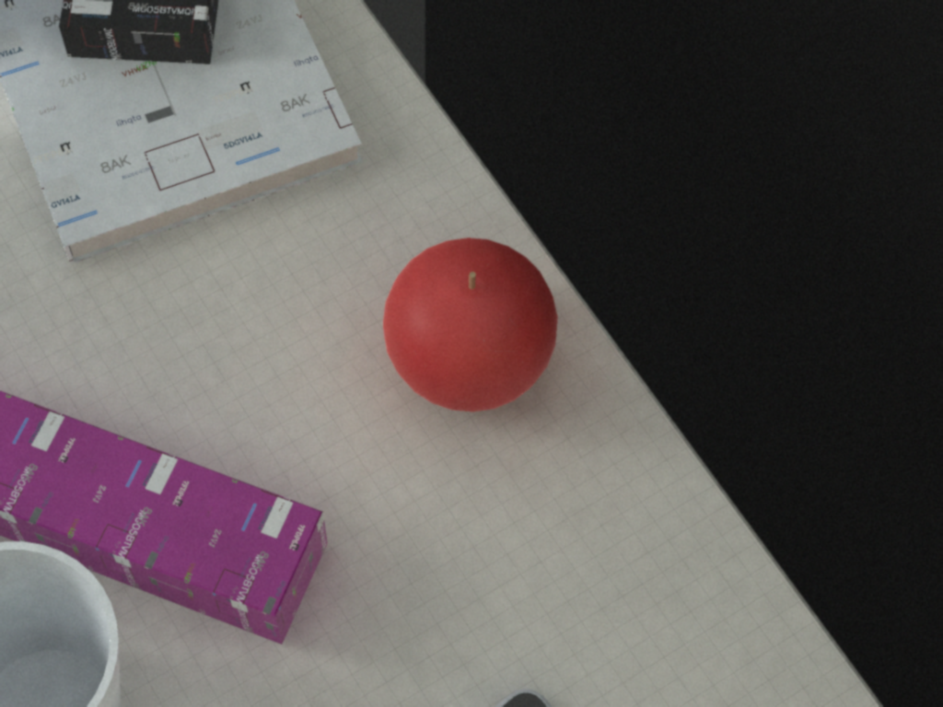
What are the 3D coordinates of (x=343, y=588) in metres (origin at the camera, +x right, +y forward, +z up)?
(-0.053, 0.764, -0.097)

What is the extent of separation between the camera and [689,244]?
1.304 meters

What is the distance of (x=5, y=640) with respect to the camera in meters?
0.729

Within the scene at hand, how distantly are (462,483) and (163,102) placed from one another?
0.226 m

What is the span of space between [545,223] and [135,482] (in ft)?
2.781

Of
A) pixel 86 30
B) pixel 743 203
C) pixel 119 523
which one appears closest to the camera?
pixel 119 523

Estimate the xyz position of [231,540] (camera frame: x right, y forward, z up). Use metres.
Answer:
(-0.094, 0.732, -0.074)

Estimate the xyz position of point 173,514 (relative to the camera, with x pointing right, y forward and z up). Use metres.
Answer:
(-0.118, 0.736, -0.064)

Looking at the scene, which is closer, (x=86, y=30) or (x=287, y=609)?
(x=287, y=609)

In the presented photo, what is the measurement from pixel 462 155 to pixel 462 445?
0.145 metres

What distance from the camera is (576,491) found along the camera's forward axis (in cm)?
78.5

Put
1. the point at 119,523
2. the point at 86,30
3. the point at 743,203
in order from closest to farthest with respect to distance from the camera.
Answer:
the point at 119,523, the point at 86,30, the point at 743,203

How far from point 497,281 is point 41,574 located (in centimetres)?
21.3

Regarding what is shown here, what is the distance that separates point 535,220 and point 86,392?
0.811 m

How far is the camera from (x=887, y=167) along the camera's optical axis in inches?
39.76

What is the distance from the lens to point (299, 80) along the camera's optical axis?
0.854m

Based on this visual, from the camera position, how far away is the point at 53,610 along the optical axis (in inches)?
28.17

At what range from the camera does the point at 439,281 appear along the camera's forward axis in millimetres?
753

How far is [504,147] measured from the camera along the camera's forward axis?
155.0 cm

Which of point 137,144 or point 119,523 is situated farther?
point 137,144

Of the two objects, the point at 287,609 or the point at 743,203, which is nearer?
the point at 287,609

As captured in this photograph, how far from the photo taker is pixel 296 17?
0.869 m

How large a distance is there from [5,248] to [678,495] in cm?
31.7
